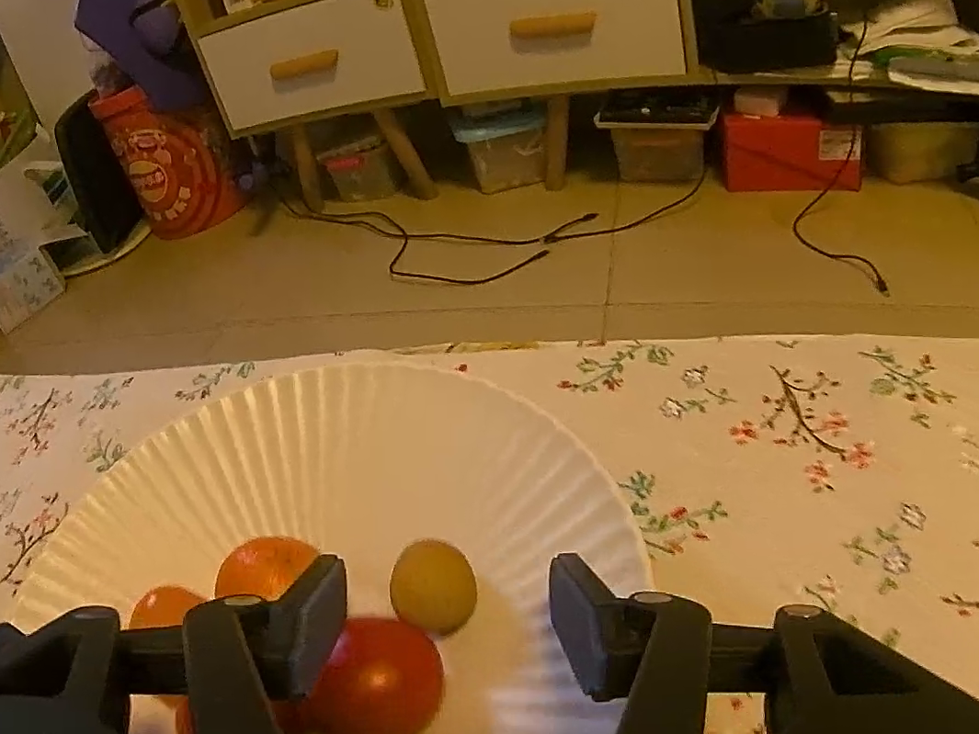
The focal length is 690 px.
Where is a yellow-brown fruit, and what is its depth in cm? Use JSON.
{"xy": [432, 585], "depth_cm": 18.8}
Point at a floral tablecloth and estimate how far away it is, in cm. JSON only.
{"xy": [912, 483], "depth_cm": 19.6}
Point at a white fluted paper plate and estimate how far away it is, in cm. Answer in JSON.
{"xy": [359, 429], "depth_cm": 24.4}
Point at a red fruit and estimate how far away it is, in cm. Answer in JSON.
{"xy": [380, 683], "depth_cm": 16.7}
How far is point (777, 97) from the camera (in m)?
0.859
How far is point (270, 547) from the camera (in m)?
0.198
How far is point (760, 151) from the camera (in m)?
0.896
